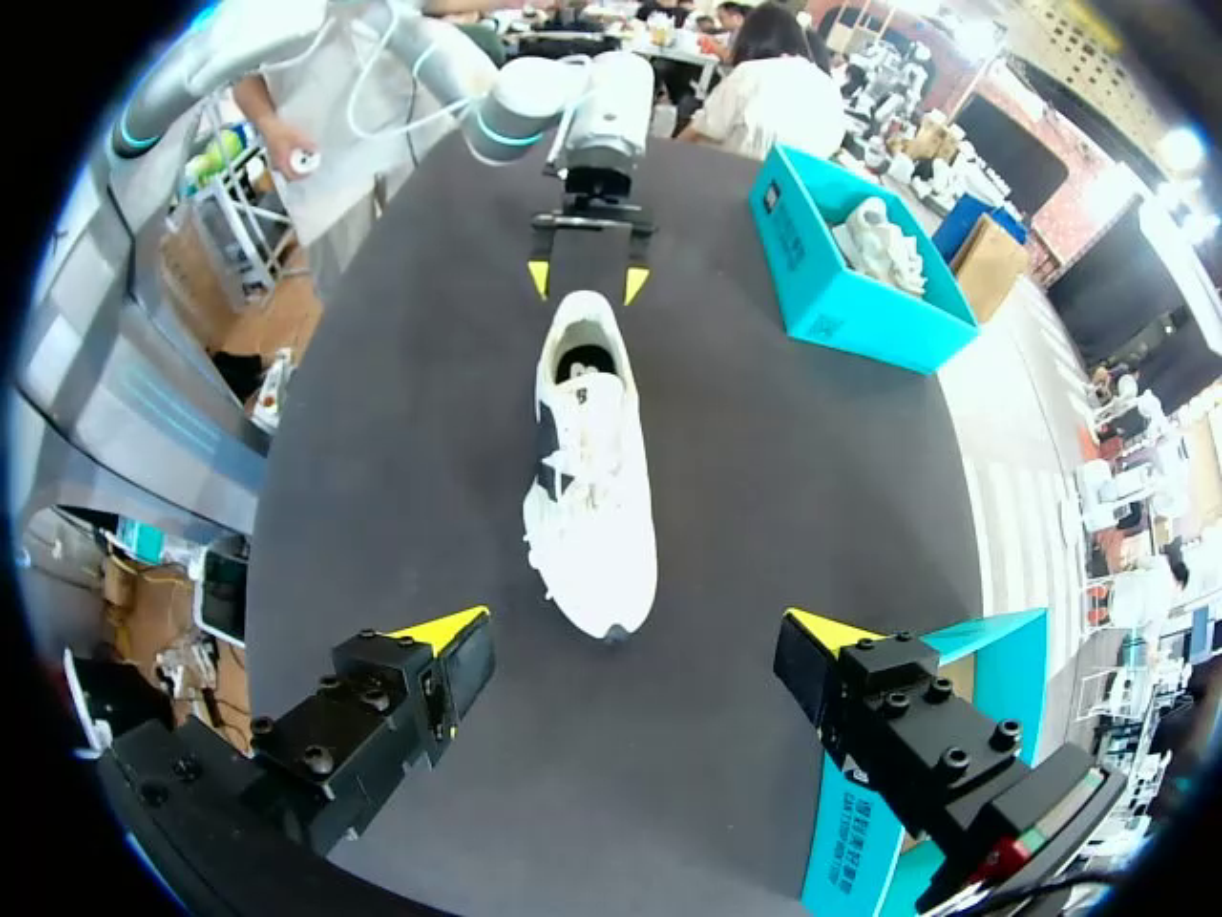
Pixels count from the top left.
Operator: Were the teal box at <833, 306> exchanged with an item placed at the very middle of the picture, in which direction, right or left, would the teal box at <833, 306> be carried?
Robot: left
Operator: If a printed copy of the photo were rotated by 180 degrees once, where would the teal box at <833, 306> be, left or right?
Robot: left
